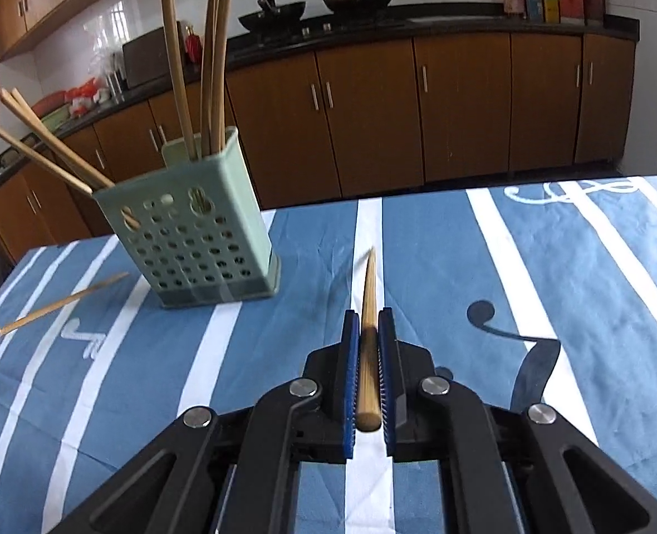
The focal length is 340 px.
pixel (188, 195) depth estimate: 23 cm.
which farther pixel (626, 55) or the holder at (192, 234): Pixel (626, 55).
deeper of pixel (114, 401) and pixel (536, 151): Pixel (536, 151).
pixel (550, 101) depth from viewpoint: 111 cm.
